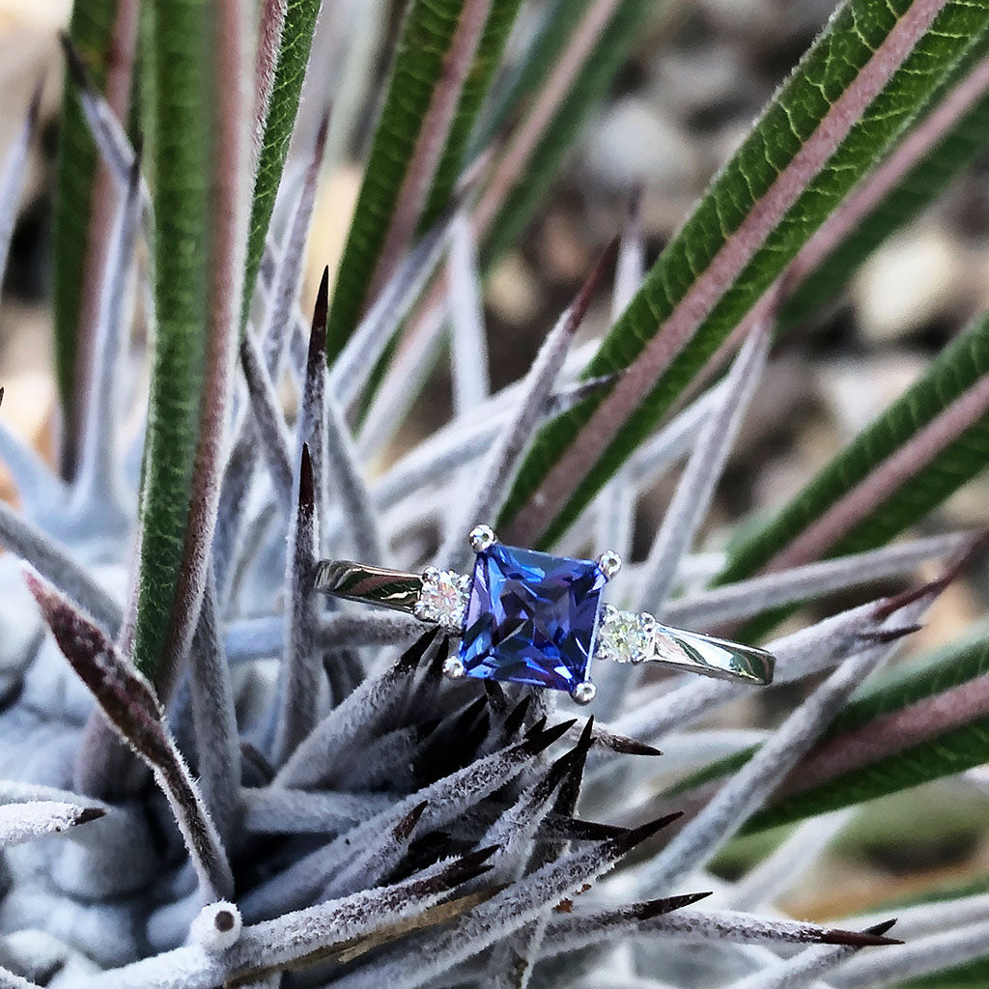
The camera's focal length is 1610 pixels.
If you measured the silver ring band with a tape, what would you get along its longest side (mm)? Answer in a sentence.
The span of the silver ring band along its longest direction is 19 mm.
